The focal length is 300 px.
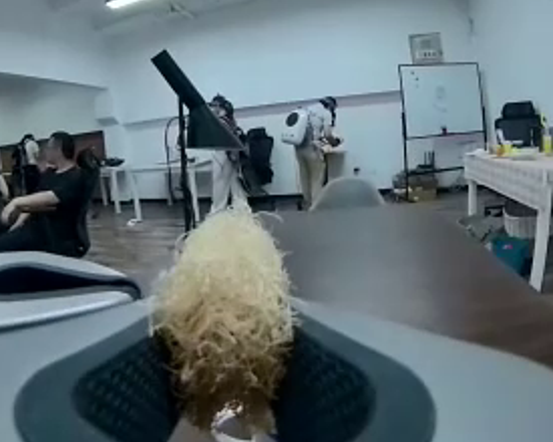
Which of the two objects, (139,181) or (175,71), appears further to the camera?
(139,181)

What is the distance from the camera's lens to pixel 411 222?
0.91 metres

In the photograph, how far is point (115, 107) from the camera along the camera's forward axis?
4.38 m

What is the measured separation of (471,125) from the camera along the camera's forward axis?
336.8 cm

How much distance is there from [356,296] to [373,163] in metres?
3.83

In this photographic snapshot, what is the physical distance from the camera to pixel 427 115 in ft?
10.84

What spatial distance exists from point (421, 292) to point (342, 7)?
4.23 meters

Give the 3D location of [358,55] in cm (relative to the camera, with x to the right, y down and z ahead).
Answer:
(116.9, -217.1, 363.7)

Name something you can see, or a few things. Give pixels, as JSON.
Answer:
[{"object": "yellow bristles", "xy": [224, 312]}]

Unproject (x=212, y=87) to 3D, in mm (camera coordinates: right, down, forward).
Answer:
(-928, -1945, 4059)

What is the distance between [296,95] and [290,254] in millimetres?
3633

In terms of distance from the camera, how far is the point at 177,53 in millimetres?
3968

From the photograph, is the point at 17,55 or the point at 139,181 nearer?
the point at 17,55

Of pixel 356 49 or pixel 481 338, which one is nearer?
pixel 481 338

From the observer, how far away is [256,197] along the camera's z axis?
4260 mm

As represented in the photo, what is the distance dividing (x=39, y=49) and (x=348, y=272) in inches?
177.47

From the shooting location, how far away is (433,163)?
3.79 metres

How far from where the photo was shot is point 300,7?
3.53 metres
